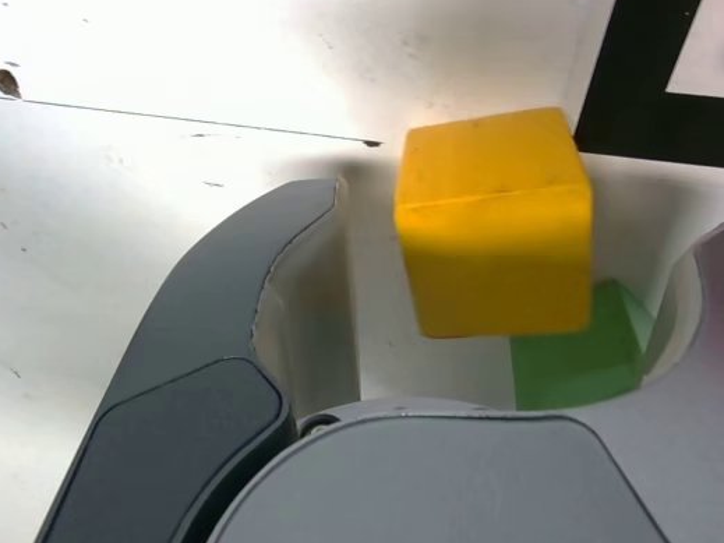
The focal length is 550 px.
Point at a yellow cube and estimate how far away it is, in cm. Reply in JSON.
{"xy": [497, 219], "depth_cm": 10.9}
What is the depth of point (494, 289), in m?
0.118
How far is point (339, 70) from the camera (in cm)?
13.9
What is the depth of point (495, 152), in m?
0.122
